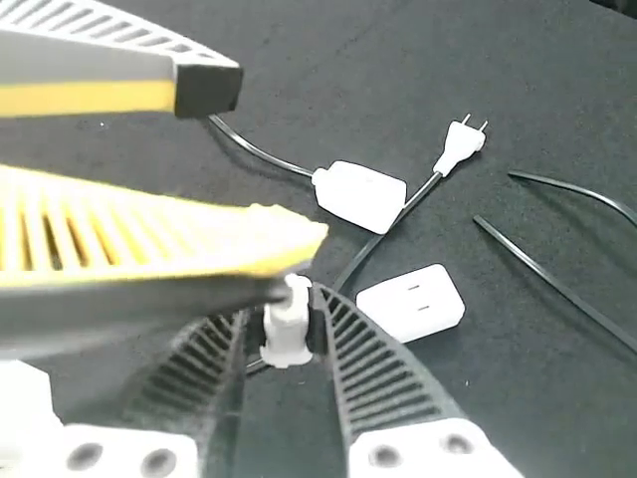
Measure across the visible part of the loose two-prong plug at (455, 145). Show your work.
Real span ≈ 2.0 cm
Edges: (445, 141), (474, 153)
Apparent span = sqrt((474 - 445)^2 + (153 - 141)^2) = 31 px
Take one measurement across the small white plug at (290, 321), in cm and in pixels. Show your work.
Real span ≈ 1.2 cm
Edges: (262, 321), (308, 321)
Apparent span = 308 - 262 = 46 px
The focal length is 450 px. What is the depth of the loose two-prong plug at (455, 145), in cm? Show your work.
Distance from the camera = focal length * real span / apparent span = 450 * 2.0 / 31 = 29.0 cm
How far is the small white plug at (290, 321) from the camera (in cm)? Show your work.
Distance from the camera = focal length * real span / apparent span = 450 * 1.2 / 46 = 11.7 cm
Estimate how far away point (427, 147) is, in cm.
30.5
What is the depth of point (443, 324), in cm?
23.3
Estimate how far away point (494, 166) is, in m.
0.294
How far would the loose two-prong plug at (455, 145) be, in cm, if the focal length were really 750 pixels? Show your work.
Distance from the camera = focal length * real span / apparent span = 750 * 2.0 / 31 = 48.4 cm
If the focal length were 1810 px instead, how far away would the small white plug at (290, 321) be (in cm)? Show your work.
Distance from the camera = focal length * real span / apparent span = 1810 * 1.2 / 46 = 47.2 cm
